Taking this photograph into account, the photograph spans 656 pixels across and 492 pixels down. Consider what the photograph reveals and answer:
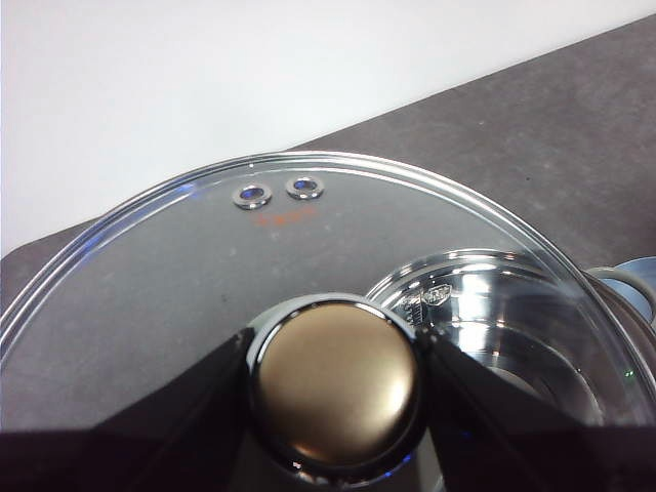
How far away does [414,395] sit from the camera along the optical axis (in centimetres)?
10.7

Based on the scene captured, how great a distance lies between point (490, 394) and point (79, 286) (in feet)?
0.526

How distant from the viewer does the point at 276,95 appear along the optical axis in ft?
2.591

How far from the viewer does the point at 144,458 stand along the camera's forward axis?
6.8 centimetres

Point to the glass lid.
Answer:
(206, 257)

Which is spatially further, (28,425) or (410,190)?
(410,190)

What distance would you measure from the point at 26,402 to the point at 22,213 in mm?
715

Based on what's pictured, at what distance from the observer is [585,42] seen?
3.063 feet

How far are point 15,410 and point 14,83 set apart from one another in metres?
0.642

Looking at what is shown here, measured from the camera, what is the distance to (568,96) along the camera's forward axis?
2.663 feet

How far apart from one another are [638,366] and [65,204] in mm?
829

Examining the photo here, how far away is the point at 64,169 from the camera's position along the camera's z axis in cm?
73.6

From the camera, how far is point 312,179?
0.698 feet

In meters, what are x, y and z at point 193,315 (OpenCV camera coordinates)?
(-0.057, 0.028, 0.188)

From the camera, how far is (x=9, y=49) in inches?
24.15

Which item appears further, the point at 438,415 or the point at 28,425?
the point at 28,425

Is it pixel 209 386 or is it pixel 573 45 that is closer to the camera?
pixel 209 386

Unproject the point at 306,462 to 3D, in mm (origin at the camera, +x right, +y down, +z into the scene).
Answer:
(-6, 45, 98)
